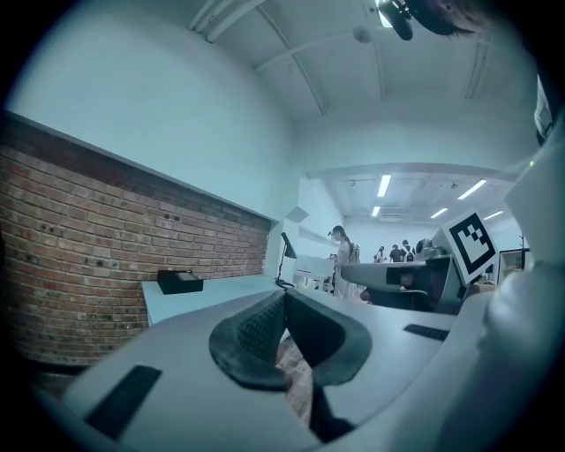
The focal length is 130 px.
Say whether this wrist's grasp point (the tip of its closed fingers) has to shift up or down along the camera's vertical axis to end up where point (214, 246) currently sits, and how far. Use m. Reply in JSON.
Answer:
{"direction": "down", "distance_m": 0.138}

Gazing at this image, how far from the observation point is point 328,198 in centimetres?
375.7

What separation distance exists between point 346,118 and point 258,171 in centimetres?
153.0

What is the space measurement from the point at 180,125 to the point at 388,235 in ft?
22.299

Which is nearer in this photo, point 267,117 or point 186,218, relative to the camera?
point 186,218

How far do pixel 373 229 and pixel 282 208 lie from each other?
536.4 cm

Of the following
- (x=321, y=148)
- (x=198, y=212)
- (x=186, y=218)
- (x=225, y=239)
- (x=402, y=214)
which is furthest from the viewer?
(x=402, y=214)

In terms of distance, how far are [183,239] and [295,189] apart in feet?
4.245

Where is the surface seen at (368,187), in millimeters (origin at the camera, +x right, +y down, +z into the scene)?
(2522, -1094, 3495)

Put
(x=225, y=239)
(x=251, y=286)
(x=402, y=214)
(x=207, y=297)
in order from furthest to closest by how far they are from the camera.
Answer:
1. (x=402, y=214)
2. (x=225, y=239)
3. (x=251, y=286)
4. (x=207, y=297)

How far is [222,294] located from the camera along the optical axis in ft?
2.544

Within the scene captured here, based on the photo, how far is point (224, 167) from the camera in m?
0.953

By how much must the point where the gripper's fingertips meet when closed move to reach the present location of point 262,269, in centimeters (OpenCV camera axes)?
(-26.7, 51.1, 148.7)

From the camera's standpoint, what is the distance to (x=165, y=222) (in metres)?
0.718

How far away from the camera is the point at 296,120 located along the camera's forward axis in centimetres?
188.4

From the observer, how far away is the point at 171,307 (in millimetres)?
462

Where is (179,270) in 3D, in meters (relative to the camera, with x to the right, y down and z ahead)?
(-0.749, 0.334, 0.792)

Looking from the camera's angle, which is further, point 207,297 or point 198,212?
point 198,212

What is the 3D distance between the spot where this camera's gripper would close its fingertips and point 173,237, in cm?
101.0

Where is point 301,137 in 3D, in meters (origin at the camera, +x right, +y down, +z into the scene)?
(0.278, -1.351, 1.842)

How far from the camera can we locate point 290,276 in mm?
1776

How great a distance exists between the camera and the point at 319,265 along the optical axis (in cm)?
195.9

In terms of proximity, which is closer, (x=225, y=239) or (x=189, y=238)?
(x=189, y=238)

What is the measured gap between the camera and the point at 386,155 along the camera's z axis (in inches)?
46.91

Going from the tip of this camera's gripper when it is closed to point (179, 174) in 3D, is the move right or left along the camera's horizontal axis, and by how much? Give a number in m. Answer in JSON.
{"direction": "left", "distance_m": 0.649}

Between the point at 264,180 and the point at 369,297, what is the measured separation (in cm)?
138.3

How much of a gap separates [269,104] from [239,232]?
1613 millimetres
